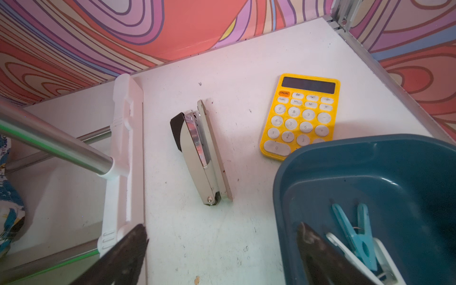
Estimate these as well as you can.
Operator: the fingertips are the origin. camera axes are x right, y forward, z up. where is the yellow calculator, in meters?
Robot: (0.116, 0.135, 0.085)
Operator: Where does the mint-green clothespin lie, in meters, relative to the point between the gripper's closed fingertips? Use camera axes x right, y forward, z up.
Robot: (0.141, 0.059, -0.039)
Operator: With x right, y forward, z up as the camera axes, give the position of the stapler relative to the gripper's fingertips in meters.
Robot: (-0.029, 0.126, 0.037)
